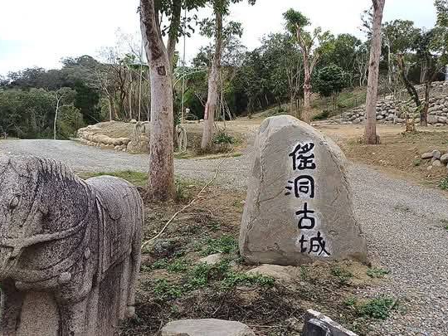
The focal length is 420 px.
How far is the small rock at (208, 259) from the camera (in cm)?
488.3
